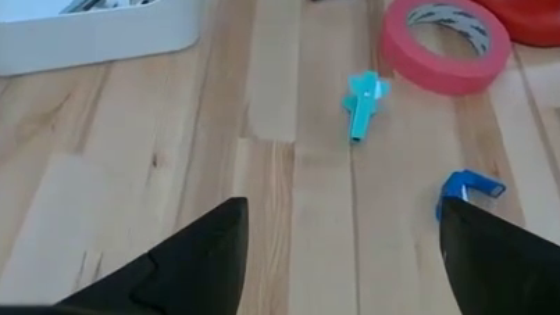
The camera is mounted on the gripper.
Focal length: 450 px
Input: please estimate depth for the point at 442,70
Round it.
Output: Around 0.38 m
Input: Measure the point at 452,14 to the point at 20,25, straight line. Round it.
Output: Around 0.37 m
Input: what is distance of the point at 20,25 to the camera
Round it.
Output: Around 0.32 m
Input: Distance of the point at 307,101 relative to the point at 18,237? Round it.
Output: Around 0.23 m
